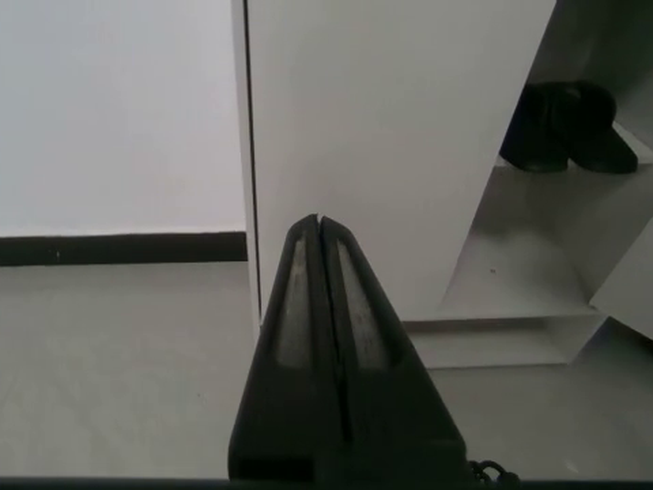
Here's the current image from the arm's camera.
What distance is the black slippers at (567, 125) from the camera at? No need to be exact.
55 cm

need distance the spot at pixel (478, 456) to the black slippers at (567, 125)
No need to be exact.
42 cm

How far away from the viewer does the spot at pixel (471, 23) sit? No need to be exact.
34 cm

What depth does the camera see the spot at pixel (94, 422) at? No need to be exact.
57 cm

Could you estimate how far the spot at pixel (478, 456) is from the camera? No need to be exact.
60 cm

